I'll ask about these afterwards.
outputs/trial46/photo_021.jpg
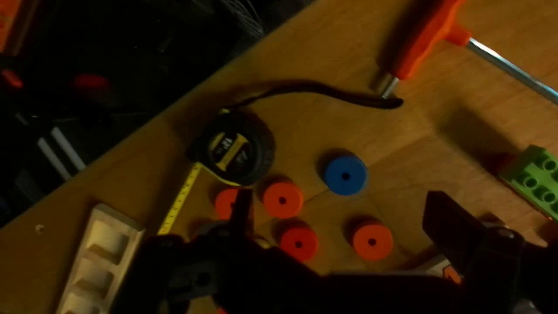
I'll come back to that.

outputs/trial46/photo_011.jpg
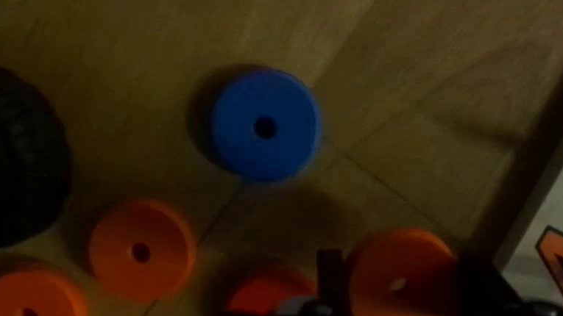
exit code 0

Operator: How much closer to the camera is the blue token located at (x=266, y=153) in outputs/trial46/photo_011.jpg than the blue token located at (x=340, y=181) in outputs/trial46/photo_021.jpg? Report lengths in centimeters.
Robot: 10.4 cm.
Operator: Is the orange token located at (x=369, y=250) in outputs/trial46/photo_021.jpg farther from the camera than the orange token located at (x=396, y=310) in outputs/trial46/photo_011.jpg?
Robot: Yes.
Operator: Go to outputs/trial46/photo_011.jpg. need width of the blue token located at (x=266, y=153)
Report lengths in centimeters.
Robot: 3.9 cm.
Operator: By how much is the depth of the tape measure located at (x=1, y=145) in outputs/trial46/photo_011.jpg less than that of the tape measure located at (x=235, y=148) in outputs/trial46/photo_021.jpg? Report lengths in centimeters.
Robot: 11.1 cm.
